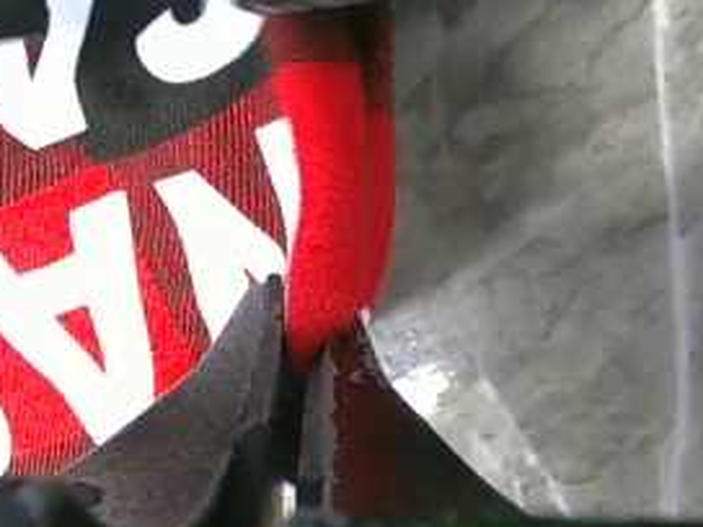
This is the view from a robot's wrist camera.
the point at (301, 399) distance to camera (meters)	0.104
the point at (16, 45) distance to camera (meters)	0.171
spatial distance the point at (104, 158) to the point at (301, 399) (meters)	0.083
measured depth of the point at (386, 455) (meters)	0.087
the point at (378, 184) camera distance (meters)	0.155
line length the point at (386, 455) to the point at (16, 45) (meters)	0.116
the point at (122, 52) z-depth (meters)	0.167
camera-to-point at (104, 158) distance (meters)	0.172
